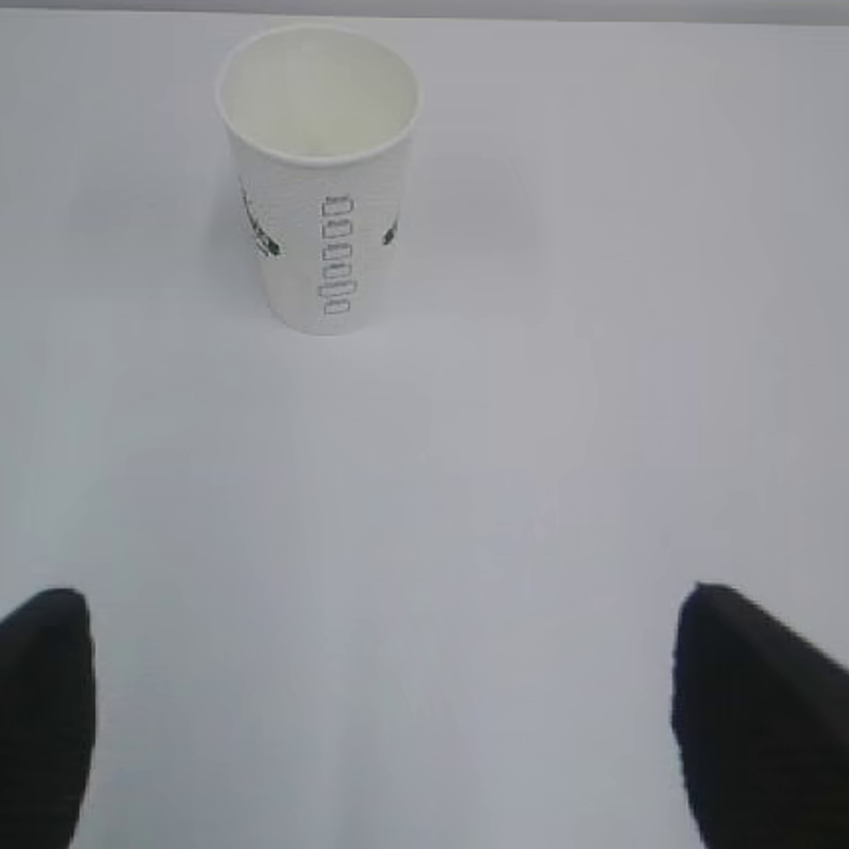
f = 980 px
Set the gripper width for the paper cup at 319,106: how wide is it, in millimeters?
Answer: Approx. 65 millimeters
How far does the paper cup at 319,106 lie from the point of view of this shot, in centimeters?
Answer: Approx. 44.1 centimeters
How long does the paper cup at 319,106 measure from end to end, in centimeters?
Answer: Approx. 13.4 centimeters
